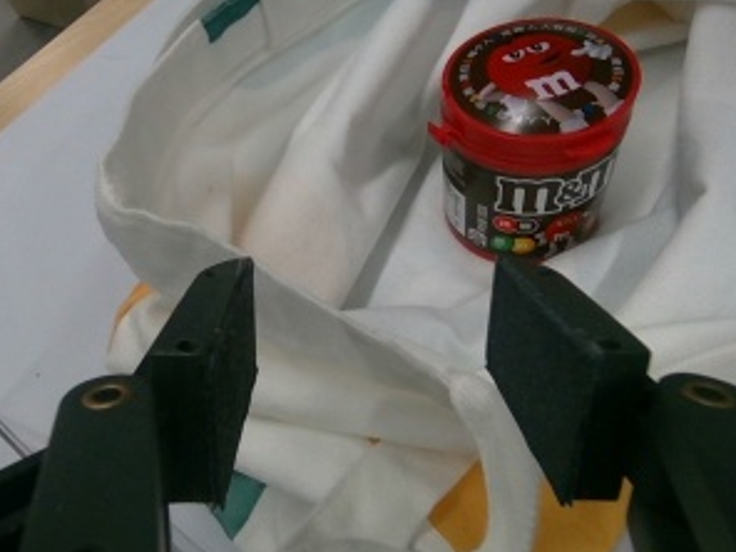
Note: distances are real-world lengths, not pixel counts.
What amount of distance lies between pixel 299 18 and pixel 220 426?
207 millimetres

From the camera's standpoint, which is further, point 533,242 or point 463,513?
point 533,242

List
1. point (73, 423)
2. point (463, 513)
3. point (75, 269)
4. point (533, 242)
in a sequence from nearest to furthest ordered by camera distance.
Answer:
point (73, 423)
point (463, 513)
point (533, 242)
point (75, 269)

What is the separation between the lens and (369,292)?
22.9 cm

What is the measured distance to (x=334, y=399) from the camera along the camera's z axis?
16.3 centimetres

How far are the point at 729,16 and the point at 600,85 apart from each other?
4.21 inches

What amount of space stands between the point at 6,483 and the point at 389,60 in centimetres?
21.3

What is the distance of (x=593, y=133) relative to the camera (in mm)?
172

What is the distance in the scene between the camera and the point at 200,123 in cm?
21.2

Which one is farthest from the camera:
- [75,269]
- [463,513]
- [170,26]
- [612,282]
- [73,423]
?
[170,26]

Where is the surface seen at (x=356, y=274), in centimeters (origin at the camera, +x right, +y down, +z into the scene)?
(-0.5, -0.1, 21.5)

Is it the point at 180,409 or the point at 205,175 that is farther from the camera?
the point at 205,175

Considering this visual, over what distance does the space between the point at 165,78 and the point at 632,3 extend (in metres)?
0.23

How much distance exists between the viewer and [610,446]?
76mm

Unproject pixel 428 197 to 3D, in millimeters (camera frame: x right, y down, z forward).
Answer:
(28, -37, 255)

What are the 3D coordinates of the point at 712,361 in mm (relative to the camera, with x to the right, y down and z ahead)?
(85, 21, 141)

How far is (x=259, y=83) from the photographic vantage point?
0.23 meters

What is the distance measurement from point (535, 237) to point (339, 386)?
0.10 meters

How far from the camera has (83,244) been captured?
10.75 inches

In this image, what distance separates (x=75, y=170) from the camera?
0.31 meters

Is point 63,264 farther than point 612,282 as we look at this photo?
Yes

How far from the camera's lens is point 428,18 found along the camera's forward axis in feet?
0.80

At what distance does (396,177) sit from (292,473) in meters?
0.13
